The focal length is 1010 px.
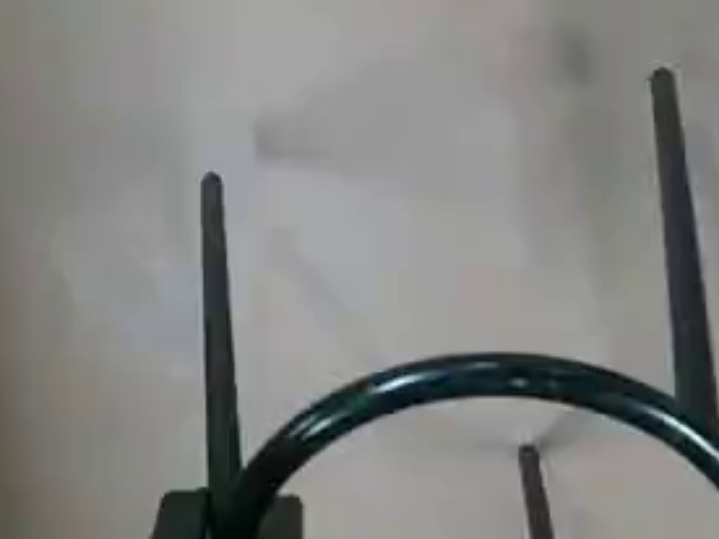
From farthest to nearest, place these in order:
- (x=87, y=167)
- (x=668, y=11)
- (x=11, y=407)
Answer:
(x=11, y=407), (x=87, y=167), (x=668, y=11)

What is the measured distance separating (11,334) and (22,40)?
86mm

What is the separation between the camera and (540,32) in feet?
0.836

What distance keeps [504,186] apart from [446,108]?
2.5 centimetres

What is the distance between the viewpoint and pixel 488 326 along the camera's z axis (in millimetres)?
276

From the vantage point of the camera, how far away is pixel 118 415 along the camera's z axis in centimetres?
29.5

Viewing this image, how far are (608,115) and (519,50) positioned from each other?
28mm

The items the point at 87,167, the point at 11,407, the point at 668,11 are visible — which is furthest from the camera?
the point at 11,407

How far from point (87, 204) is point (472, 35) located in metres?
0.116

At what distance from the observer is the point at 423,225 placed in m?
0.271

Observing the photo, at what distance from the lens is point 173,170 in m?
0.275

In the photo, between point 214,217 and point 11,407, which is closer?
point 214,217

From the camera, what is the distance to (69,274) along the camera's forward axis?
0.937ft

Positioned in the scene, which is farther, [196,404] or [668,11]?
[196,404]

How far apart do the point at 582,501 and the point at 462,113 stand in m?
0.111

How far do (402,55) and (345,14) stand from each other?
0.018m

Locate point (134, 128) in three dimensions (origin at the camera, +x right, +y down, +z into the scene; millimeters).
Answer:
(-62, -39, 273)

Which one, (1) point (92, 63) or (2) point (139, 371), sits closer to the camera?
(1) point (92, 63)

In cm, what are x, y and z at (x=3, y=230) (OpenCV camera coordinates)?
(-10.3, -1.1, 28.5)

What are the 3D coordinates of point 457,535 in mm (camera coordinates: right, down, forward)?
(27, 74, 292)

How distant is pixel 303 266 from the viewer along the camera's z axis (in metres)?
0.277

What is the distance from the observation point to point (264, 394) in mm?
288

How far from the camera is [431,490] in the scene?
0.948 ft
